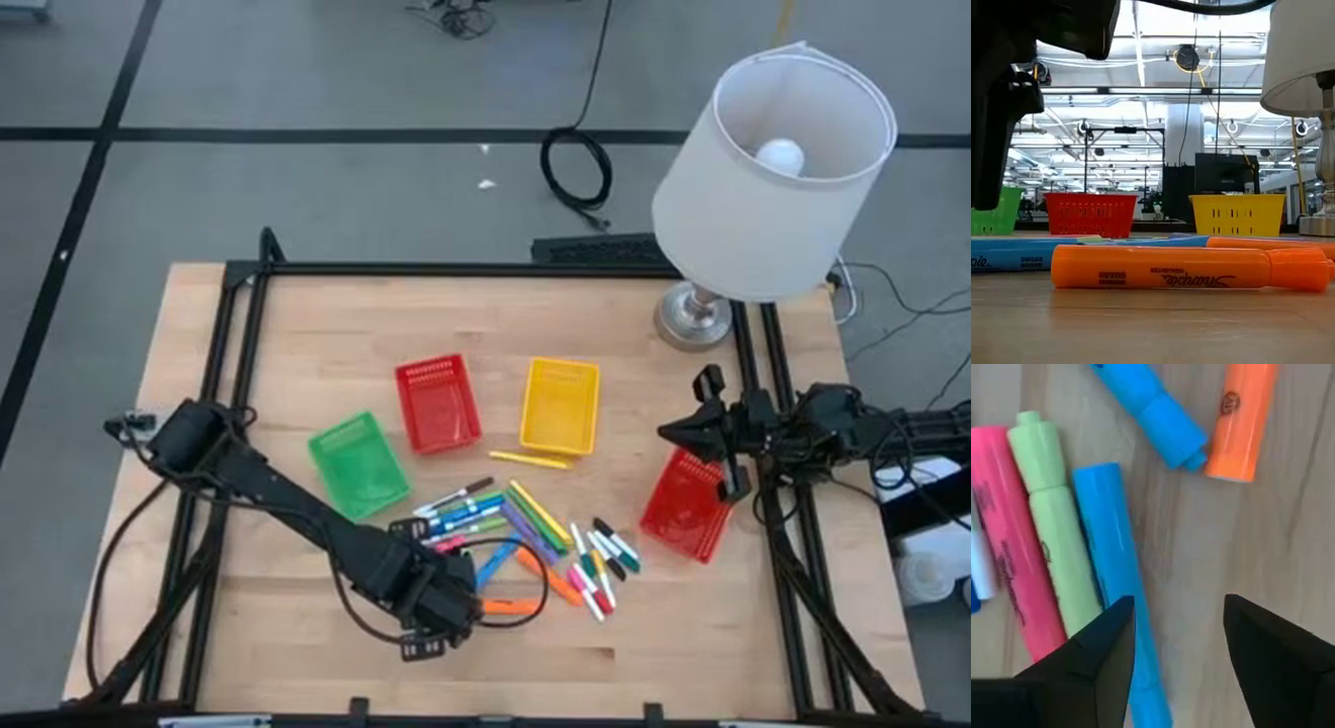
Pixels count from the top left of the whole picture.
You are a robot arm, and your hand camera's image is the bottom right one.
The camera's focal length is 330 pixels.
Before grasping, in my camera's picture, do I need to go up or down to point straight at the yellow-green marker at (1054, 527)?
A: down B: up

B

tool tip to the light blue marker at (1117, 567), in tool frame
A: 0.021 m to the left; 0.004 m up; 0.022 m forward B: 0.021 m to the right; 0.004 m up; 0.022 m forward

A

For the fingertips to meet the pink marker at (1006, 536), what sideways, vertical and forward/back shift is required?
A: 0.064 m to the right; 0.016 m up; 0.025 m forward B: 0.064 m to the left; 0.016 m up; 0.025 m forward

B

